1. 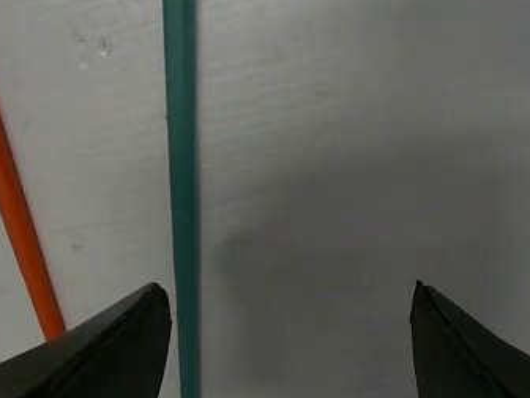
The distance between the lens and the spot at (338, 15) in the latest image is 5.9 inches.
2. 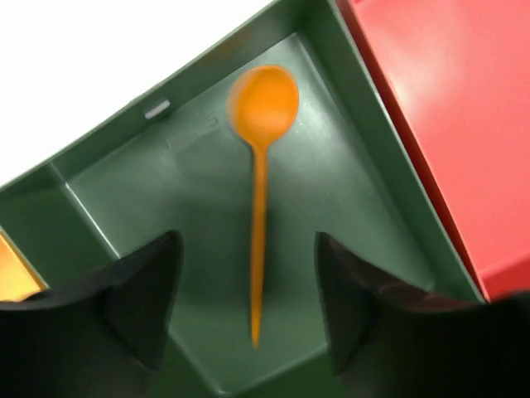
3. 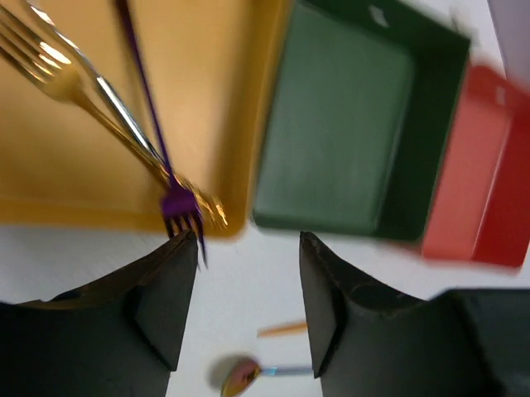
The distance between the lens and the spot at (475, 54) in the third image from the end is 5.8 inches.
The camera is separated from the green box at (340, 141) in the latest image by 12.7 inches.
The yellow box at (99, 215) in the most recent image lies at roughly 9.5 inches from the camera.
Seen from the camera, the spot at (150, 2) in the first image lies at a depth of 6.1 inches.
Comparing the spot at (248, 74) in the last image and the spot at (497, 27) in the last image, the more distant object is the spot at (497, 27) in the last image.
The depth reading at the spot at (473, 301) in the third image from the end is 6.7 inches.
